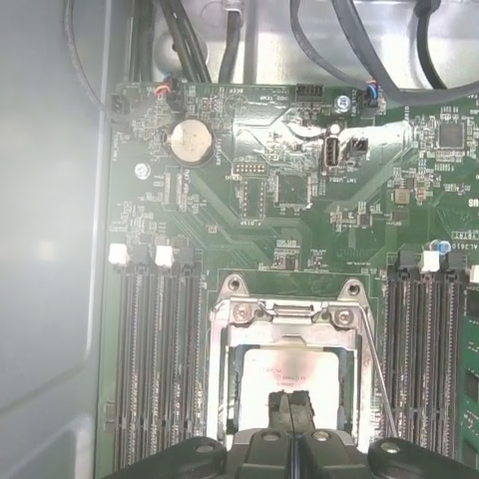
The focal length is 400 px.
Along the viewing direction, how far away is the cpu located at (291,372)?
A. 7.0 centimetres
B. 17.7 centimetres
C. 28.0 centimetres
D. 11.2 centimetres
B
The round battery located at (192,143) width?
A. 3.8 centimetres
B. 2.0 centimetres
B
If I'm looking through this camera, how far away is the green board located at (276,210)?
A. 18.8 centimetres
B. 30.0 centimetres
A
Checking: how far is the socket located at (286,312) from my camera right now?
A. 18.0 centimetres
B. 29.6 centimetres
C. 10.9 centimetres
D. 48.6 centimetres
A
